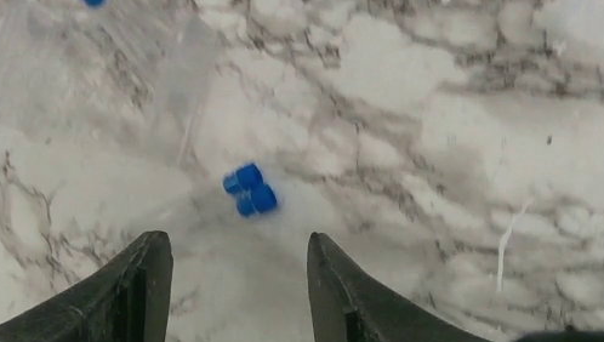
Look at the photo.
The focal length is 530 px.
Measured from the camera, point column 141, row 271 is 4.3 inches away.
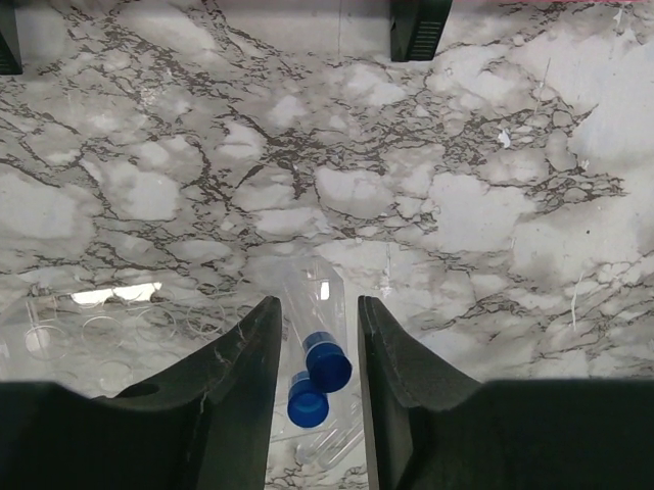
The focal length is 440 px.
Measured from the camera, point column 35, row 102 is 6.8 inches away.
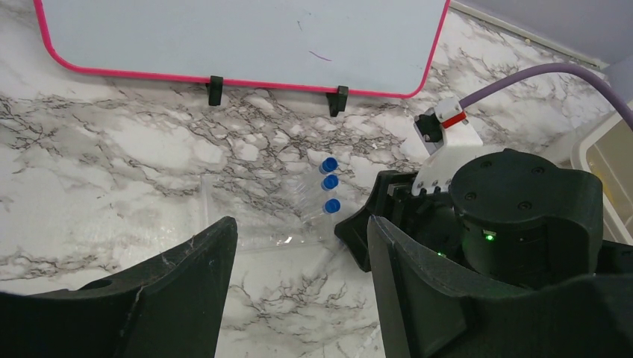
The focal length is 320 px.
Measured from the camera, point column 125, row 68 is 12.5 inches away.
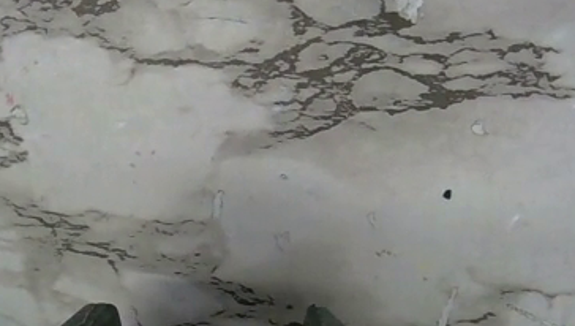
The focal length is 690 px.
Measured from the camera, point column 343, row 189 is 6.1 inches away.
